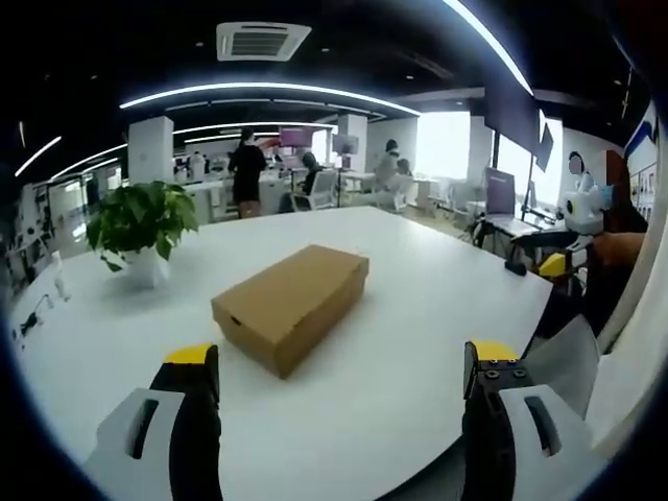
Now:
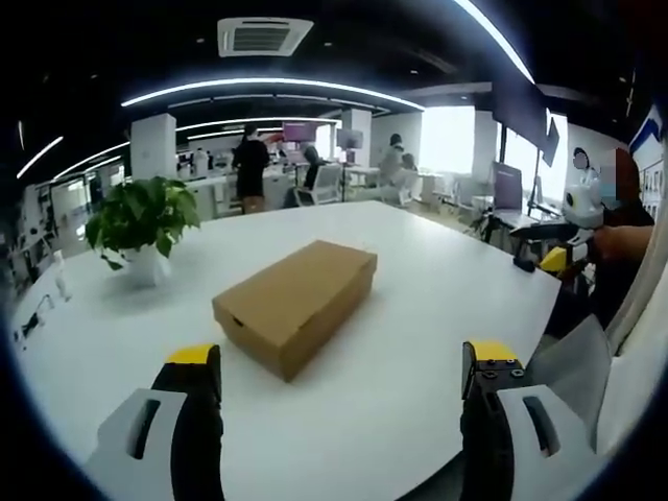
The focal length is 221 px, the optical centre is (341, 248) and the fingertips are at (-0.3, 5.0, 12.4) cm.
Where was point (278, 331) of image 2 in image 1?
[274, 328]
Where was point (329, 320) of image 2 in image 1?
[321, 321]
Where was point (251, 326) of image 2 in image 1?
[248, 324]
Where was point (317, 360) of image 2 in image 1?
[310, 360]
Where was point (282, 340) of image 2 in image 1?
[277, 338]
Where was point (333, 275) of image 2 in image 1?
[327, 277]
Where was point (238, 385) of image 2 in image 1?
[236, 384]
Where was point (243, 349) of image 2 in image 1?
[241, 348]
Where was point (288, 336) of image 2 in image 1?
[283, 334]
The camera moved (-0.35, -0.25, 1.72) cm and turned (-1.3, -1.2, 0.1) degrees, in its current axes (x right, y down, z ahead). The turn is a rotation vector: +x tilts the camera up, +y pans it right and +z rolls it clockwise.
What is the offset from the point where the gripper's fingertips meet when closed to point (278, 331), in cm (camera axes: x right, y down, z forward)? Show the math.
In image 1: (274, 328)
Lens distortion: small
With the camera's turn undone = (274, 328) rotated by (1.3, 1.2, -0.1) degrees = (280, 322)
Shift in y = 322 - 331 = -9 px, too small to triangulate
Depth ~ 25.8 cm
Right of the camera ~ -8.1 cm
Down from the camera ~ 10.4 cm
Offset = (right, down, depth) - fingertips = (-8.1, 10.4, 25.8) - (-0.3, 5.0, 12.4) = (-7.8, 5.4, 13.4) cm
If I closed now, would that point be between the fingertips? no
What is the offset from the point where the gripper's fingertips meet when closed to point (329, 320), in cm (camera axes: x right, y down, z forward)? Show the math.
In image 1: (321, 321)
Lens distortion: small
With the camera's turn undone = (321, 321) rotated by (1.3, 1.2, -0.1) degrees = (326, 315)
Shift in y = 315 - 320 = -5 px, too small to triangulate
Depth ~ 34.0 cm
Right of the camera ~ -2.0 cm
Down from the camera ~ 11.5 cm
Offset = (right, down, depth) - fingertips = (-2.0, 11.5, 34.0) - (-0.3, 5.0, 12.4) = (-1.7, 6.5, 21.6) cm
If I closed now, would that point be between the fingertips? no
